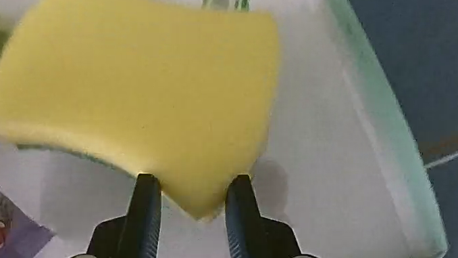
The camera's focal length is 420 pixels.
Q: If you counted objects on each side of the photo's vertical midline, which side's count, right or left, would include the yellow sponge?
A: left
Q: If this photo were printed and then turned round through a full circle, which side would the yellow sponge be on, left or right?
A: left
